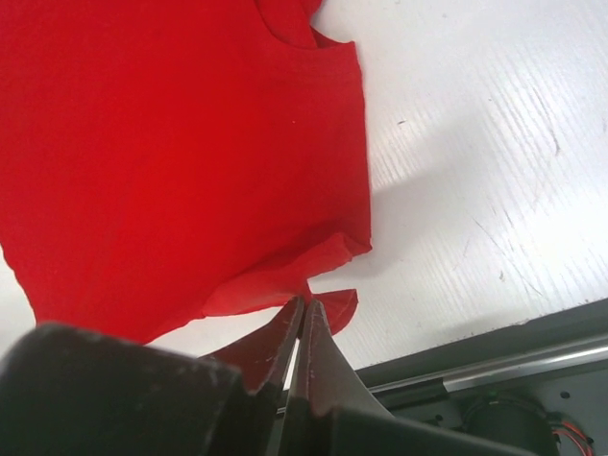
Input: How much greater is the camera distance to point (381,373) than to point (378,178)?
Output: 5.7 cm
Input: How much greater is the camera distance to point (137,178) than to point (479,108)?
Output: 13.8 cm
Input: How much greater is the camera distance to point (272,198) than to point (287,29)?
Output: 7.6 cm
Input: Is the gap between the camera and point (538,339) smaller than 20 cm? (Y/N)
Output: N
